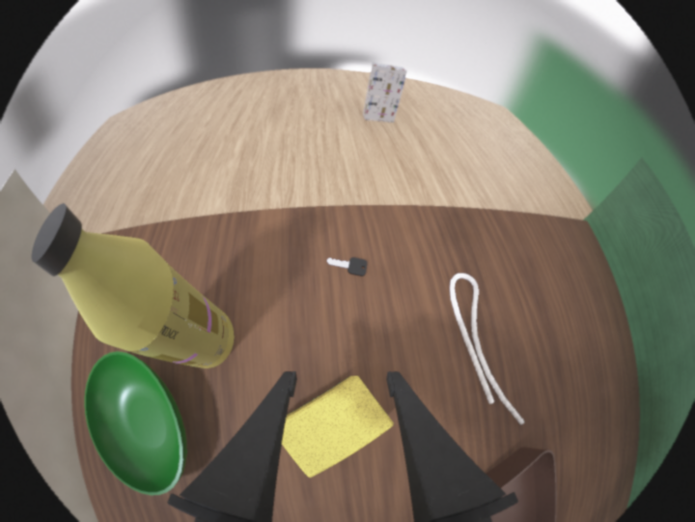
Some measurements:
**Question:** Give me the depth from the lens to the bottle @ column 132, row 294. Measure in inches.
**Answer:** 3.1

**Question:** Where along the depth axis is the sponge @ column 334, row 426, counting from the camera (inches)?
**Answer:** 6.0

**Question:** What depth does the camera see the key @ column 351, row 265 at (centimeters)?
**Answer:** 25.9

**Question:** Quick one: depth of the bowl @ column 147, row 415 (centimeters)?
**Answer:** 14.3

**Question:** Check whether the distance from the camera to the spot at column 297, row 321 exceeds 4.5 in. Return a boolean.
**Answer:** True

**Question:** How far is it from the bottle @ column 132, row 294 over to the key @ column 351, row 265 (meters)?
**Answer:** 0.212

